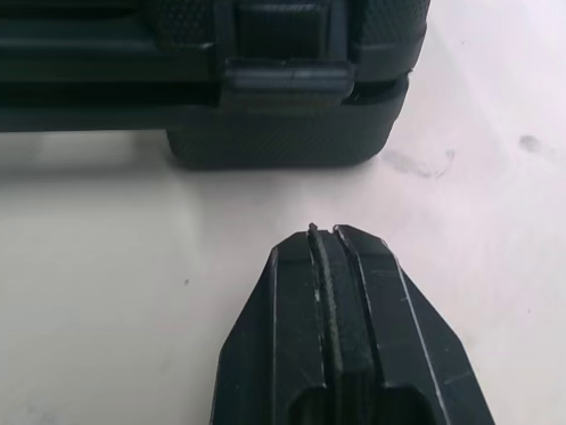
Kindly provide the distance between pixel (398,330) and pixel (244,170). I need it in centimetres. Number only. -> 7.5
distance camera pixel (386,304)
I need it in centimetres. Number only. -> 6.6
which one is more distant pixel (141,145) or pixel (398,330) -> pixel (141,145)
Is pixel (335,326) nearer to the point the photo was taken from than pixel (552,350)? -> yes
